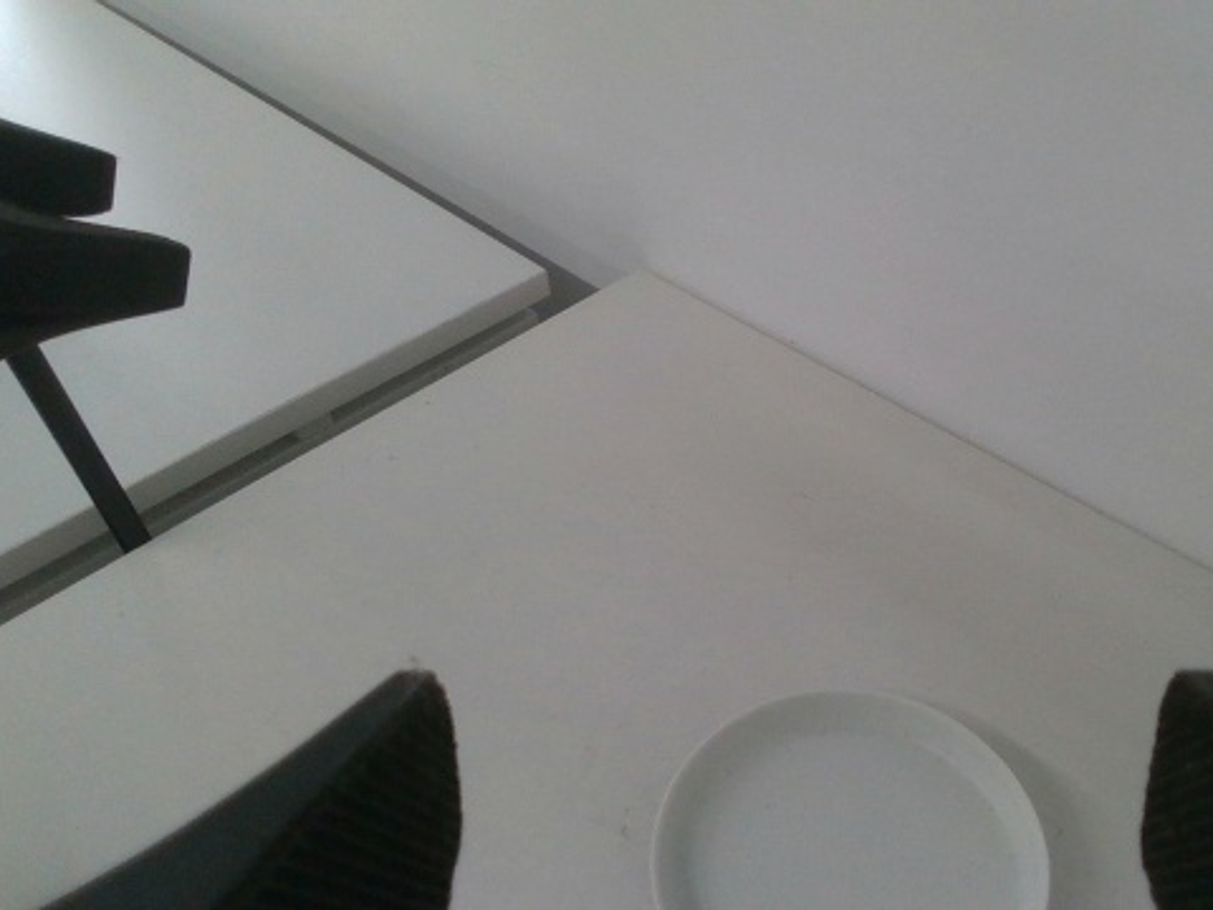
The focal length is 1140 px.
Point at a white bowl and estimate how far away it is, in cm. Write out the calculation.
Position in the image: (850, 807)
Edges: (665, 801), (1029, 801)
Size in the image = 1029 - 665 = 364 px
Physical size ≈ 17.9 cm
Distance from the camera = focal length * physical size / size in the image = 1140 * 17.9 / 364 = 56.1 cm
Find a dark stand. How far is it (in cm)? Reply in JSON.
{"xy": [82, 451], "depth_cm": 67.7}
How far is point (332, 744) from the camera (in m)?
0.10
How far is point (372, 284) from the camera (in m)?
0.94
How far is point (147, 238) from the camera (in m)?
0.35
